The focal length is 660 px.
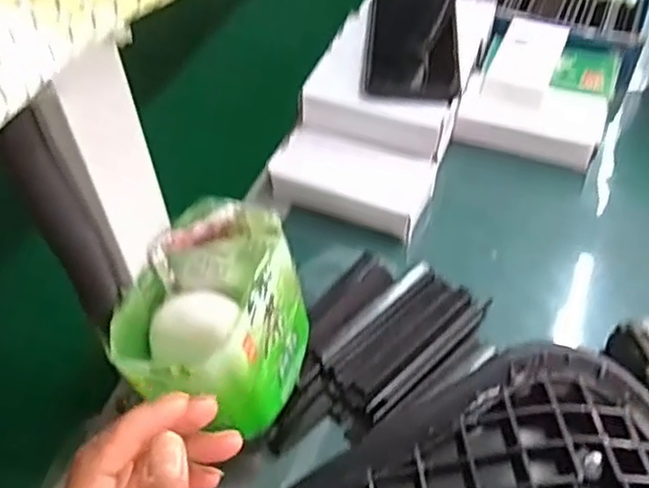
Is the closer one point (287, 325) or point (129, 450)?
point (129, 450)

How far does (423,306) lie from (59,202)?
26.9 cm

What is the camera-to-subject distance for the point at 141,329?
364 mm

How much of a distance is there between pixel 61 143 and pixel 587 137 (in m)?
0.440

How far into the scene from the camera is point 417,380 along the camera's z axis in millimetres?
439

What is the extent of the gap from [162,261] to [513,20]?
17.78 inches

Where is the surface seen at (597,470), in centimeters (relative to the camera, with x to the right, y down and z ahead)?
(14.6, 12.1, 35.3)

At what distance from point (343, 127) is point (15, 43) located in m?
0.365

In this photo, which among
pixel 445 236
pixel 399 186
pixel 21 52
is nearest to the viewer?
pixel 21 52

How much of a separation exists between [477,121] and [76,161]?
1.282 ft

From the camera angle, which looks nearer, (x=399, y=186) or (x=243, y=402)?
(x=243, y=402)

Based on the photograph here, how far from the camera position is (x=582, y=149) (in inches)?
22.25

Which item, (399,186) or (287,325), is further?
(399,186)

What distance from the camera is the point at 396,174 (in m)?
0.550

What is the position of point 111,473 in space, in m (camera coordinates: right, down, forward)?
(-0.081, 0.088, 0.252)

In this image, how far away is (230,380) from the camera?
33.3cm

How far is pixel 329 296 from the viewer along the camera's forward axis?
0.489 metres

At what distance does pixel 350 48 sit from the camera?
1.978 feet

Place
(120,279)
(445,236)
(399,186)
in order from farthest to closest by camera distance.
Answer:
(445,236) → (399,186) → (120,279)

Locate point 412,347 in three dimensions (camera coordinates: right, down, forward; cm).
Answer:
(6.0, 7.1, 45.3)

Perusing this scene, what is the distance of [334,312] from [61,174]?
238 mm

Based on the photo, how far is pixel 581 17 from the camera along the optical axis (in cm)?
71.3

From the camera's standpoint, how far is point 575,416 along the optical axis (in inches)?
14.82
